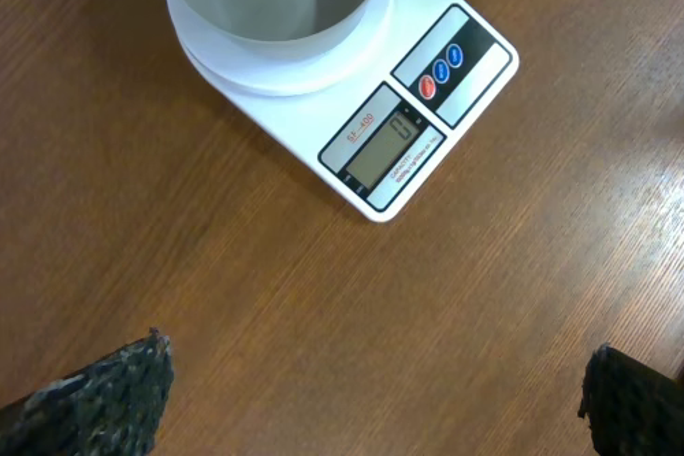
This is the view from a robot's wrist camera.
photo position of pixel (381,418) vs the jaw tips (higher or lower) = lower
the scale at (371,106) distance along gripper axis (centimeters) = 21.8
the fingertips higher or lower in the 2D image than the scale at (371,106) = lower
